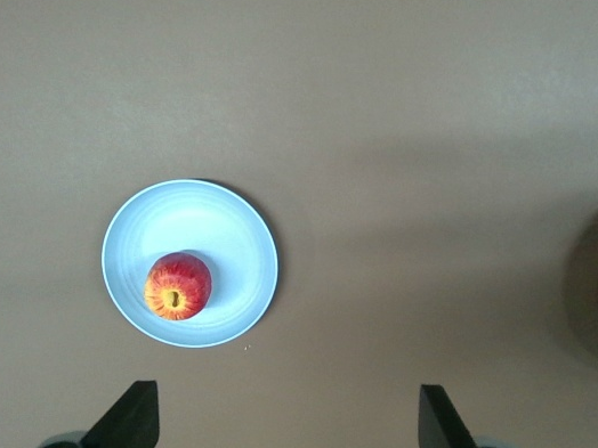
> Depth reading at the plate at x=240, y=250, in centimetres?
51.9 centimeters
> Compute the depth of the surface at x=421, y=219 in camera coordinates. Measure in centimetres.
52.0 centimeters
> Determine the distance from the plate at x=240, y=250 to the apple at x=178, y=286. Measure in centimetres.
8.6 centimeters
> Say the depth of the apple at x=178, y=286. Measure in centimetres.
46.5 centimeters
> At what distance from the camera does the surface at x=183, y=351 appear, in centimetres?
55.1 centimeters
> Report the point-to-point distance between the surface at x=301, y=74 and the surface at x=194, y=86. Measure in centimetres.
11.8 centimeters
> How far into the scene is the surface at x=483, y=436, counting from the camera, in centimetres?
57.0 centimeters
